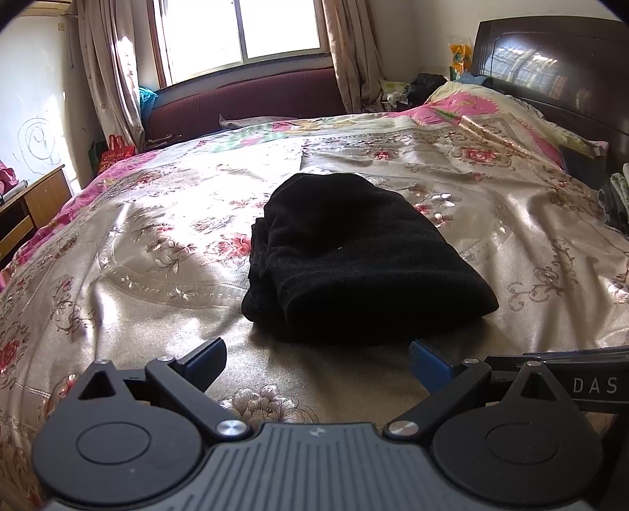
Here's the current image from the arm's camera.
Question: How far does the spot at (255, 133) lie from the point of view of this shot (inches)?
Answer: about 41.1 in

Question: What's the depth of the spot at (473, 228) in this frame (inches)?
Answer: about 13.6 in

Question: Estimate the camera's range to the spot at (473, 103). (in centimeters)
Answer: about 77.6 cm

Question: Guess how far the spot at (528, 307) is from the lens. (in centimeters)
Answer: about 22.8 cm

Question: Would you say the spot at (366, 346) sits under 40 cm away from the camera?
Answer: yep

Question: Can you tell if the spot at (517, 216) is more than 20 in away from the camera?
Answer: nope

